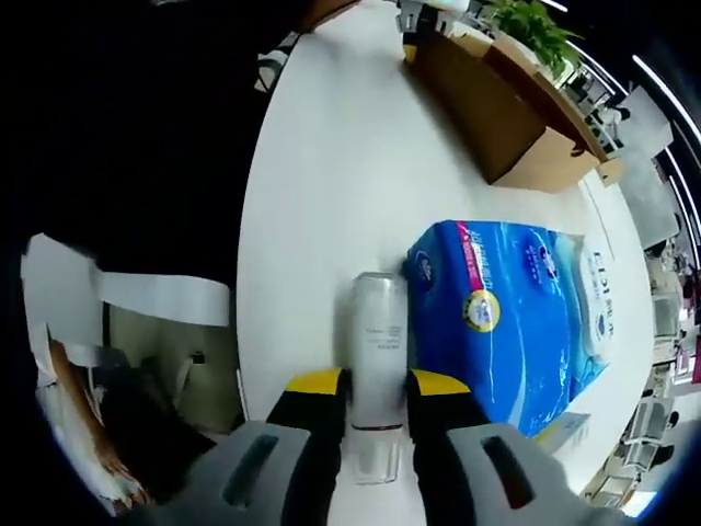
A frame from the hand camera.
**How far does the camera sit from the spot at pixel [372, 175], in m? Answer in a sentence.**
The camera is separated from the spot at pixel [372, 175] by 0.174 m.

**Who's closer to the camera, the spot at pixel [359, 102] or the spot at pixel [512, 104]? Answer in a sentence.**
Between the spot at pixel [359, 102] and the spot at pixel [512, 104], the lens is nearest to the spot at pixel [512, 104].

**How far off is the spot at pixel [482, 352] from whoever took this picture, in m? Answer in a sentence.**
The camera sees the spot at pixel [482, 352] at a depth of 0.089 m.

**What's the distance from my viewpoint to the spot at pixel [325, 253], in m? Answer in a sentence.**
The photo places the spot at pixel [325, 253] at a depth of 0.149 m.

